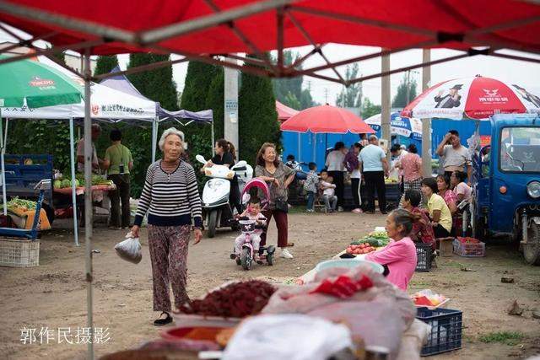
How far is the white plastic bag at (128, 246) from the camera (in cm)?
818.0
